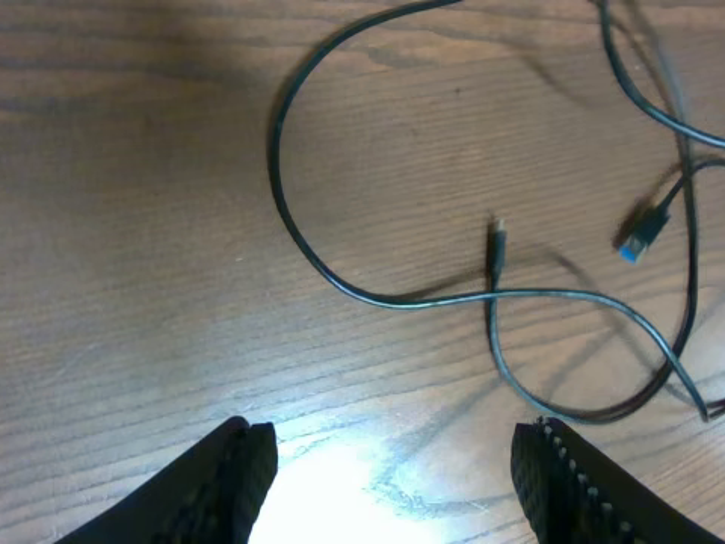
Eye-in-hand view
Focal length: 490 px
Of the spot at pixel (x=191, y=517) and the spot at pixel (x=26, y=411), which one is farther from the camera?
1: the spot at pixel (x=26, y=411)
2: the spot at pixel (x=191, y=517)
1
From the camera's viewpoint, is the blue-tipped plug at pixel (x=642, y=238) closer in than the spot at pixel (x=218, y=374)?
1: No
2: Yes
1
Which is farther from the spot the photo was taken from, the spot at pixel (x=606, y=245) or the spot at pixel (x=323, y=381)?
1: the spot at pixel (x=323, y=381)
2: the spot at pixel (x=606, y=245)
2
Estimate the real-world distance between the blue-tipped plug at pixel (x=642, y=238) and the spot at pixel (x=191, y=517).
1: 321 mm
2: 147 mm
1
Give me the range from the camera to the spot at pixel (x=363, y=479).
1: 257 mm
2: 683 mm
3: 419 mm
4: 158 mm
1
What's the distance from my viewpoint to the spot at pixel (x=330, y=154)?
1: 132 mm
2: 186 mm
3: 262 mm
3
